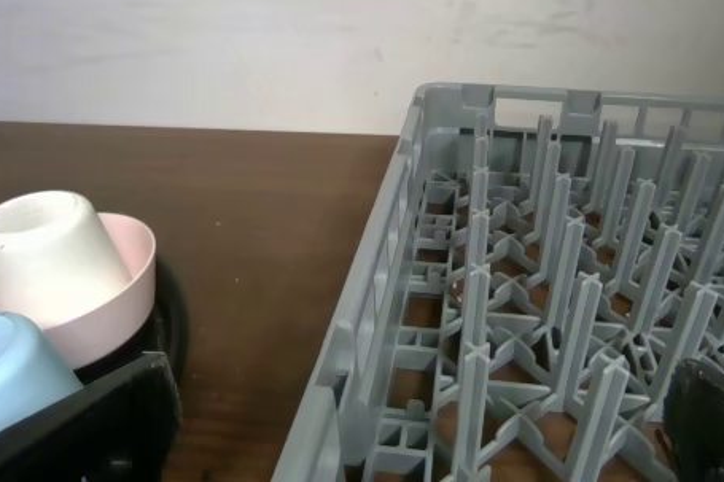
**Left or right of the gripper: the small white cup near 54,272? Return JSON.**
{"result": "left"}

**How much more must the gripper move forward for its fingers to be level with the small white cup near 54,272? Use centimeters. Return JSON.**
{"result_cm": 17.7}

